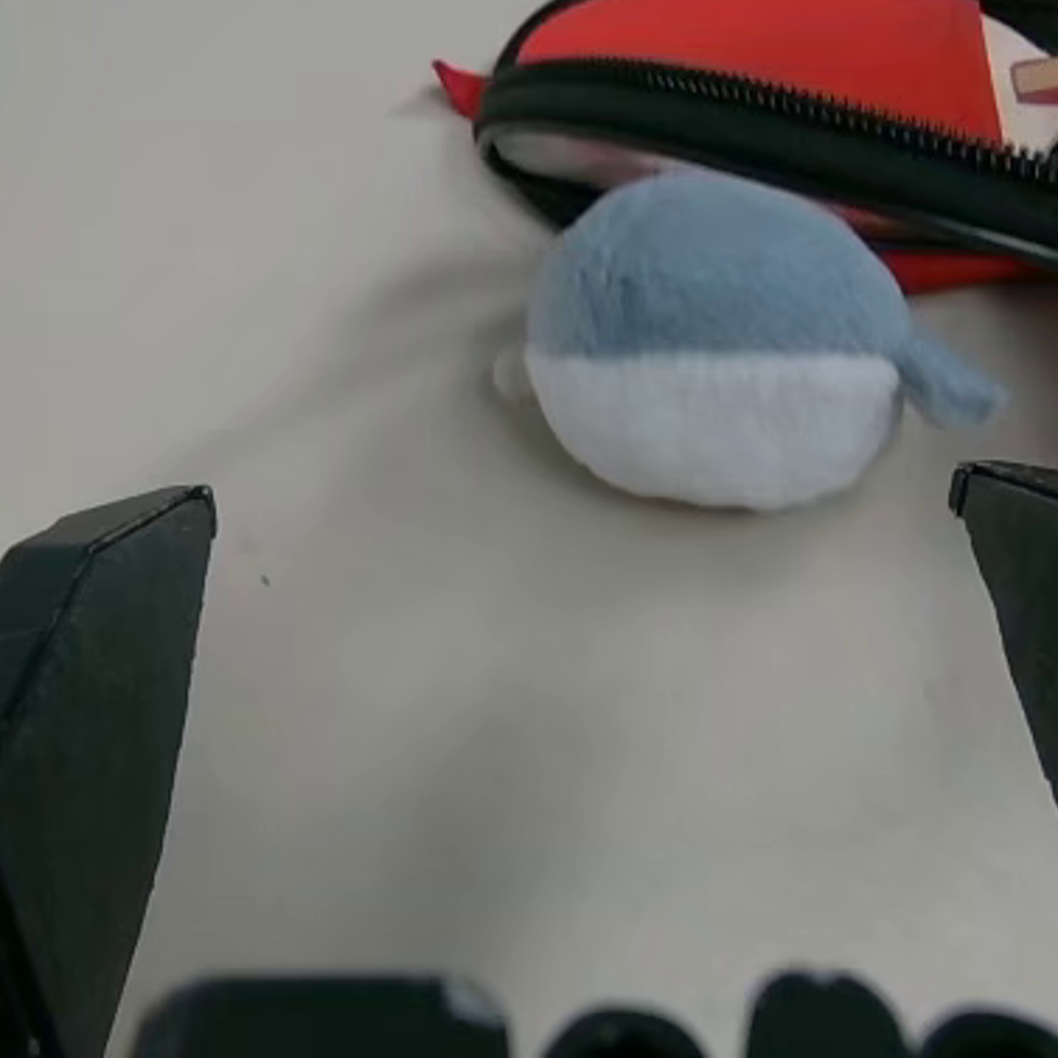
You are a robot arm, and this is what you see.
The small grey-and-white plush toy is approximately 0.062 metres in width.
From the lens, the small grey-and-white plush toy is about 0.188 metres away.
